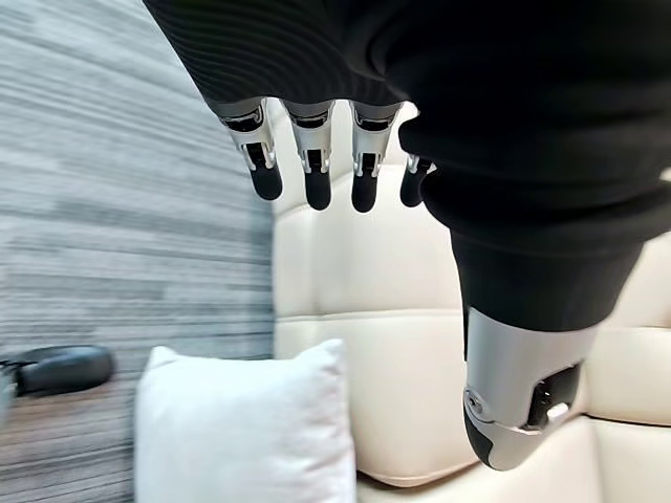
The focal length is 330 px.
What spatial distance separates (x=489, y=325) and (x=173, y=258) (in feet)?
2.04

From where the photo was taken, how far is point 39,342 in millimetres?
465

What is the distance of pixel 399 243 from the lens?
40.5 centimetres

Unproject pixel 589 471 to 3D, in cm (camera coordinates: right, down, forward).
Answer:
(52.4, 42.3, 69.4)

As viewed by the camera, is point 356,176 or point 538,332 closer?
point 538,332

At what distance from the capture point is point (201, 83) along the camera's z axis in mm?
90

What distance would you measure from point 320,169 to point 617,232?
0.15 m

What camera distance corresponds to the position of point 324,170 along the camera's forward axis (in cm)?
17.8

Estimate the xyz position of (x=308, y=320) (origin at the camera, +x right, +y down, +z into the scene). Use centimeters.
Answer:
(-4.9, 7.3, 48.5)

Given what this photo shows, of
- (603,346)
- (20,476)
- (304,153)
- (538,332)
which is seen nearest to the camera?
(538,332)

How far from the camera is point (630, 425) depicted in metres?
0.69

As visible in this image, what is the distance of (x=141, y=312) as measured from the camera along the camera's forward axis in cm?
54.6

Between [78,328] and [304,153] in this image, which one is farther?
[78,328]

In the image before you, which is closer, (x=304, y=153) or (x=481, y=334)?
(x=481, y=334)

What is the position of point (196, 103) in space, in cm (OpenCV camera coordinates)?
(-29.3, -34.0, 66.8)

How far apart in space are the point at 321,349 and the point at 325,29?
337mm

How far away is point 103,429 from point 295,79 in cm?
60.8

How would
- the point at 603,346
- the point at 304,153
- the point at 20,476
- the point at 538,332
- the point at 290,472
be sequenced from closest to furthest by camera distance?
1. the point at 538,332
2. the point at 304,153
3. the point at 290,472
4. the point at 20,476
5. the point at 603,346

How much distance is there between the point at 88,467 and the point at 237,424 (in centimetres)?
30.8

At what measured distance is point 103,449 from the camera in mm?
492

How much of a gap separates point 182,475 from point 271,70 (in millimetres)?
457

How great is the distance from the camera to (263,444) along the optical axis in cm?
33.6

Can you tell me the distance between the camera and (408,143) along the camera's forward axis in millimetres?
63
